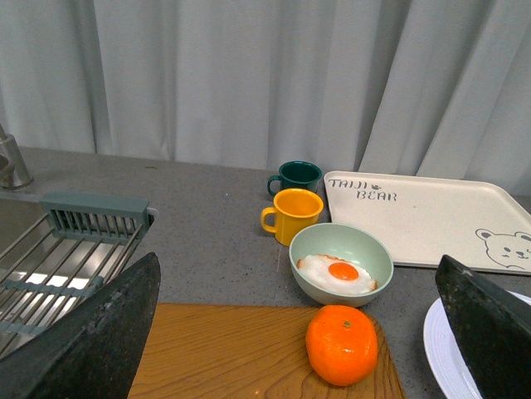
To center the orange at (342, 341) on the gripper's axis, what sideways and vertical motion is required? right: 0.064 meters, down: 0.204 meters
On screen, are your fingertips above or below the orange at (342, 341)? above
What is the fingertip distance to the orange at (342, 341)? 0.250 meters
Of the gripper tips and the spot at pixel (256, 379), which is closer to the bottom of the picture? the spot at pixel (256, 379)
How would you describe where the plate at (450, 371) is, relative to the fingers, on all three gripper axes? right: 0.180 meters, down: 0.249 meters, forward: 0.126 meters
